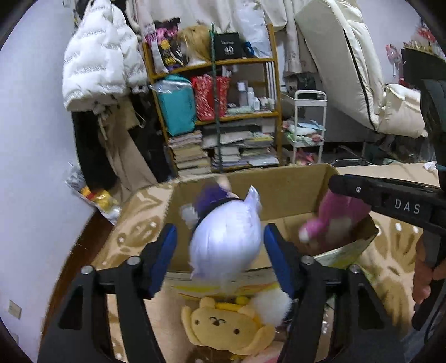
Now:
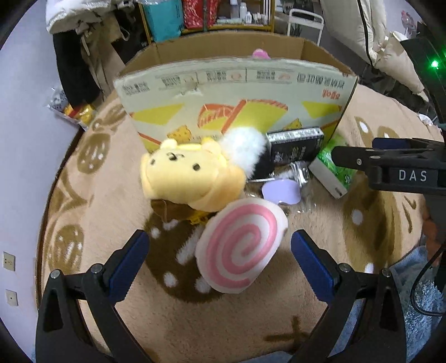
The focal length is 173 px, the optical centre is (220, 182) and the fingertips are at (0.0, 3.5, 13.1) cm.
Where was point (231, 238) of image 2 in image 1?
out of view
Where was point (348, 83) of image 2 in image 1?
[369, 241]
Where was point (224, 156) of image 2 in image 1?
[258, 319]
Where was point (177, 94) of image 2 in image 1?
[217, 282]
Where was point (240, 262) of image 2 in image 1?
out of view
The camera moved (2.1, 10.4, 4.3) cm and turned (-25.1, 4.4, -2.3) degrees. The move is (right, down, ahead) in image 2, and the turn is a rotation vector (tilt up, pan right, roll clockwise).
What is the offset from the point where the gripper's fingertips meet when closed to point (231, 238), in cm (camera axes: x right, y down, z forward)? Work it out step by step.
Match in image 1: out of view, so can't triangulate
Estimated depth ≈ 11.7 cm
Right of the camera ≈ 0.8 cm
Down from the camera ≈ 4.0 cm
Offset = (right, down, depth) - fingertips = (0.8, 4.0, 11.7) - (0.0, 3.5, 13.1) = (0.8, 0.5, -1.4) cm
Between the fingers? yes
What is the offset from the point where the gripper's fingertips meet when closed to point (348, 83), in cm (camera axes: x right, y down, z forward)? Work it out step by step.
Match in image 1: (369, 241)
Lens distortion: too large to triangulate
Estimated depth ≈ 11.5 cm
Right of the camera ≈ 12.9 cm
Down from the camera ≈ -9.9 cm
Offset = (right, down, depth) - fingertips = (12.9, -9.9, 11.5) - (0.0, 3.5, 13.1) = (12.9, -13.4, -1.6) cm
Between the fingers? no
